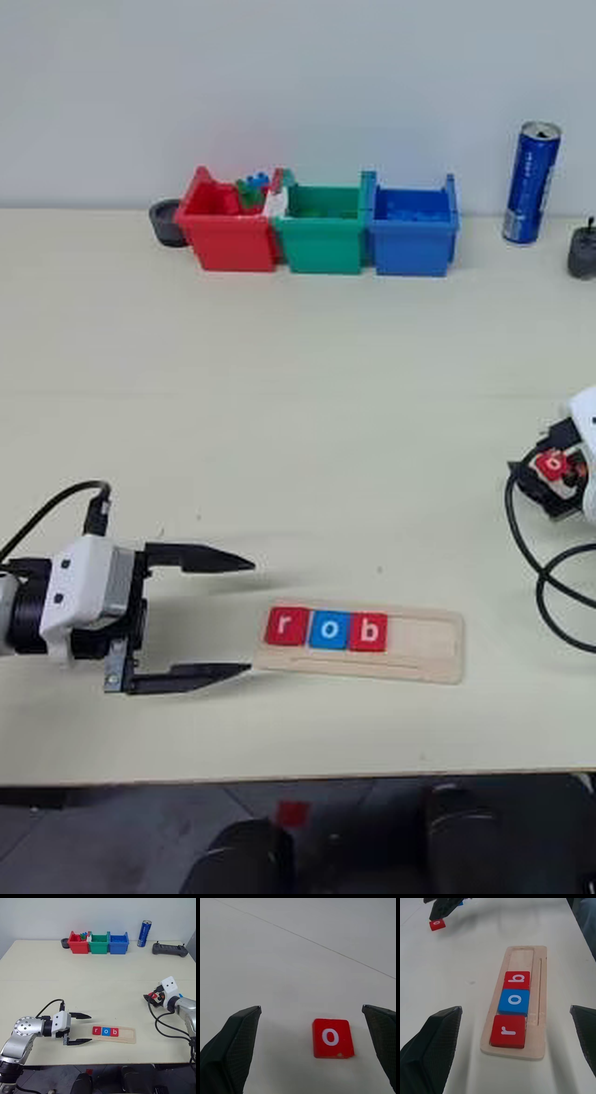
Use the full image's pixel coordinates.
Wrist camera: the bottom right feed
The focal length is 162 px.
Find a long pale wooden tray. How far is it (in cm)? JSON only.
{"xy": [535, 1036], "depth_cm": 13.9}
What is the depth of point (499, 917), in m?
0.32
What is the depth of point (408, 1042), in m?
0.06
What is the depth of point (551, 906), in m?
0.34
